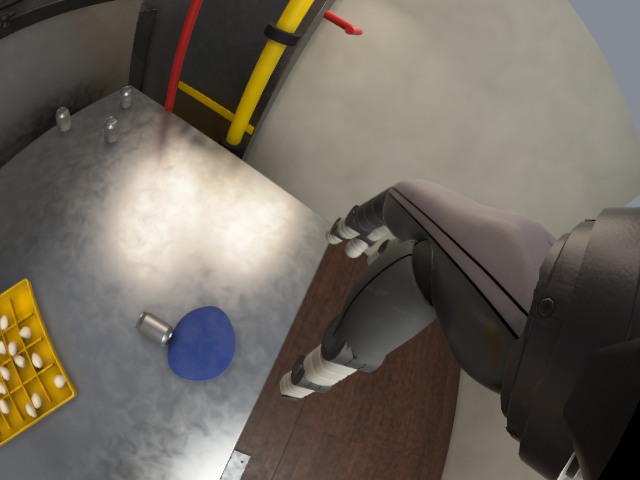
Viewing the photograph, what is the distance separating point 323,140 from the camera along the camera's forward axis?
72.01 inches

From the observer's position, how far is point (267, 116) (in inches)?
71.70

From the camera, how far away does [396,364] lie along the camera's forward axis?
6.728ft

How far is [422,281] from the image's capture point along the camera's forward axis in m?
0.07

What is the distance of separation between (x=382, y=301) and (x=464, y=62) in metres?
1.70

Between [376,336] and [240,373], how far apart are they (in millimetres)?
762

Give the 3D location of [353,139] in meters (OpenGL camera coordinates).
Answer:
(0.241, 0.724, -1.745)

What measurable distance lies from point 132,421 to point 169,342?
27.6cm

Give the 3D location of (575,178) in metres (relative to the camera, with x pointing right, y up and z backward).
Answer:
(1.902, 0.458, -1.194)

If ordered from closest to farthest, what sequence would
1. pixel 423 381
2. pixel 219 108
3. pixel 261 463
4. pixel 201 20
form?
pixel 261 463 < pixel 201 20 < pixel 219 108 < pixel 423 381

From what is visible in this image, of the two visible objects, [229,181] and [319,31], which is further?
[319,31]

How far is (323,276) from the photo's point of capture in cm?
212.3

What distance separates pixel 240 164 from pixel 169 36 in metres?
1.57

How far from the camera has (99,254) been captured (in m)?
0.61

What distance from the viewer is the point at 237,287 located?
2.708 feet

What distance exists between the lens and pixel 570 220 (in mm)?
1407

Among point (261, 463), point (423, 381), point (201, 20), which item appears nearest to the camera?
point (261, 463)

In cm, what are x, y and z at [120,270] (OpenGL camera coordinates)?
(-62.3, -9.5, -63.0)

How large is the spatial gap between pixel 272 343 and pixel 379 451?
5.485 feet

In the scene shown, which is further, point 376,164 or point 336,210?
point 336,210

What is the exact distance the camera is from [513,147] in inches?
51.77

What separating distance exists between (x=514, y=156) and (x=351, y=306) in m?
1.93

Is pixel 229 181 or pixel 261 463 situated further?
pixel 261 463
